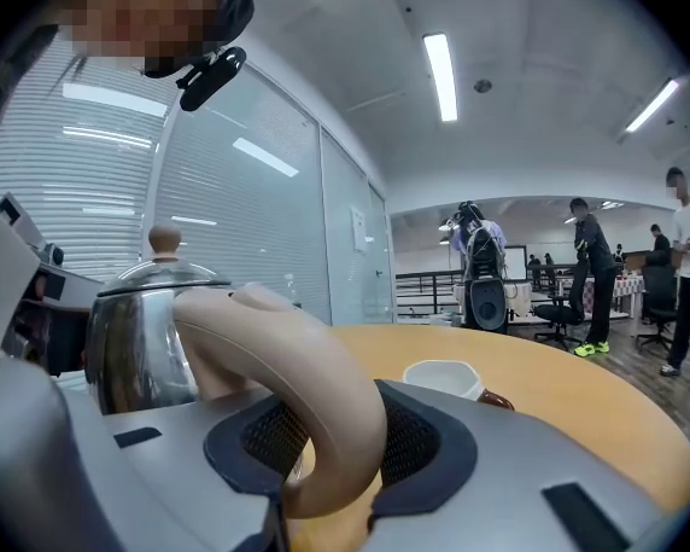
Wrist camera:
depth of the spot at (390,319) It's 297 centimeters away.
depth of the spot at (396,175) It's 318 centimeters away.
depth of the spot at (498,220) It's 402 centimeters away.
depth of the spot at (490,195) It's 248 centimeters away.
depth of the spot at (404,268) It's 582 centimeters away.
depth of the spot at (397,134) It's 284 centimeters away.
